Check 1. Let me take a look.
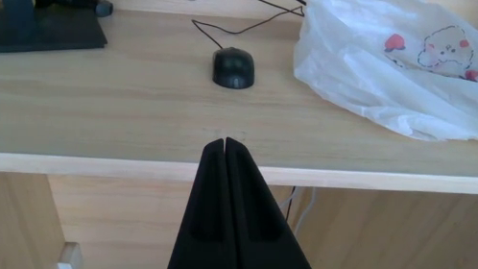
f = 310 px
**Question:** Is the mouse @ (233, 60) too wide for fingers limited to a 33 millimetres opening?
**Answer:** Yes.

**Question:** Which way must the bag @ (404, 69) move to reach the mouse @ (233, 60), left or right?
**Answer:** Left.

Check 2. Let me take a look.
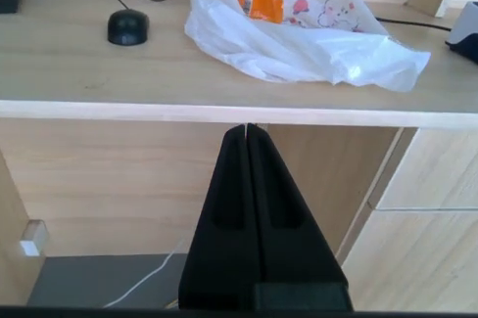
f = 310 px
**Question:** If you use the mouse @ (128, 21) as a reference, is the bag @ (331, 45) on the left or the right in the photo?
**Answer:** Right.

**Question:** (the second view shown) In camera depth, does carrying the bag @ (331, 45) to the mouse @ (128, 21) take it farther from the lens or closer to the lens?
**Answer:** Farther.

